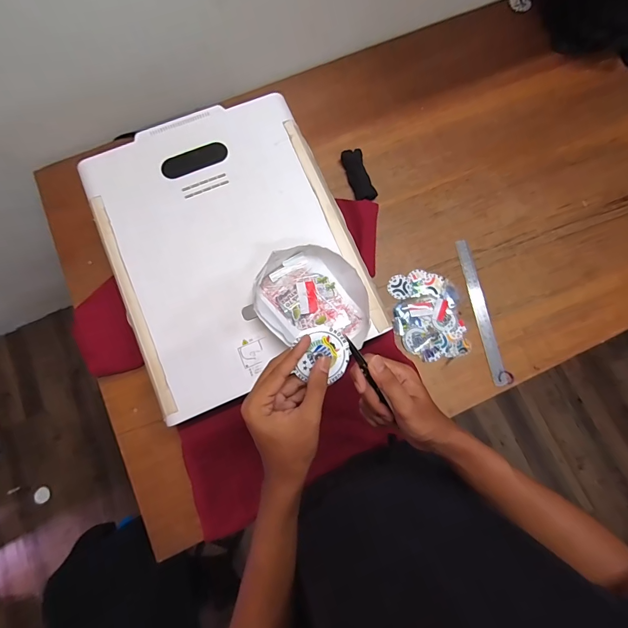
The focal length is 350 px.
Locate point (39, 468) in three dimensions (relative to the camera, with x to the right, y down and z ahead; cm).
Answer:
(-109.5, 61.7, 140.6)

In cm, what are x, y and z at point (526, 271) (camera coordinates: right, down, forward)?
(47.3, -9.4, 78.6)

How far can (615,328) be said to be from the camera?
774 mm

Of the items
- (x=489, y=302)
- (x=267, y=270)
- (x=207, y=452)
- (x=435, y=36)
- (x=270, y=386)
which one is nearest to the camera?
(x=270, y=386)

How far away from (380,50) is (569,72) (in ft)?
1.54

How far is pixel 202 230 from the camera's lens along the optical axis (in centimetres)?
62.6

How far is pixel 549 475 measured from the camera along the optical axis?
4.731 feet

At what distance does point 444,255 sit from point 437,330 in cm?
17.4

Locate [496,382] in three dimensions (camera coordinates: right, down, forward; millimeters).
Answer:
(384, 143, 740)

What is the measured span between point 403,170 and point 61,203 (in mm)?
786

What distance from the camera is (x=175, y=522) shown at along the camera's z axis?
67.9 centimetres

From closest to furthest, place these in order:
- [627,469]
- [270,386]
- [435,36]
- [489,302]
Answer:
[270,386] → [489,302] → [435,36] → [627,469]

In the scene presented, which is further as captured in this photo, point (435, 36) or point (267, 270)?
point (435, 36)

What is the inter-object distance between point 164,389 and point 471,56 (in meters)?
1.08

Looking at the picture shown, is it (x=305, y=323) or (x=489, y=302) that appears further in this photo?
(x=489, y=302)

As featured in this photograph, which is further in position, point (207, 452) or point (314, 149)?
point (314, 149)

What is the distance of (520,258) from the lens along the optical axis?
31.03 inches

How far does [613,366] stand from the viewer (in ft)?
4.91

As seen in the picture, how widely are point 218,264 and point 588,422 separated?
1.68 m

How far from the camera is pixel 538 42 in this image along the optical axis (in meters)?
0.92

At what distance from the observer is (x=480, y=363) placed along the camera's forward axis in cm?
74.8

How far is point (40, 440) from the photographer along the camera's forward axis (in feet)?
4.72

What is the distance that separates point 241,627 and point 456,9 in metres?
1.58
